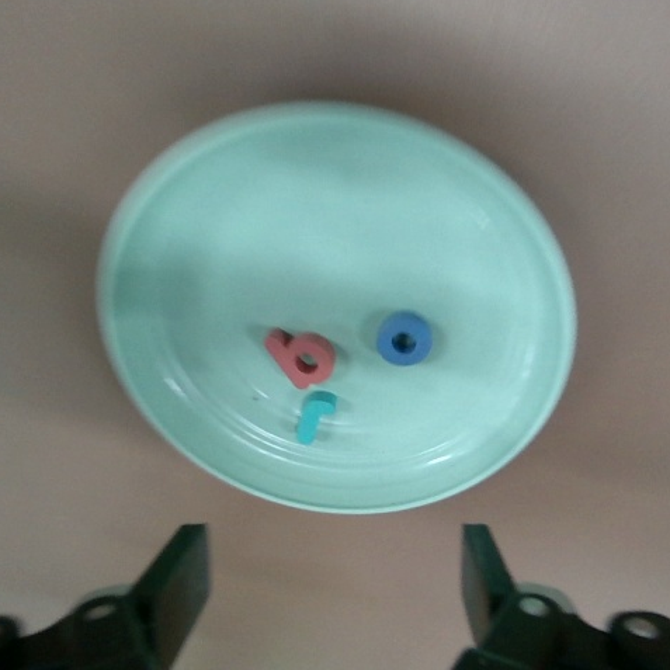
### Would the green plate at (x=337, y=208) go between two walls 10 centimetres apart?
No.

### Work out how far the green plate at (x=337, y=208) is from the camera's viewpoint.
22.3 centimetres.

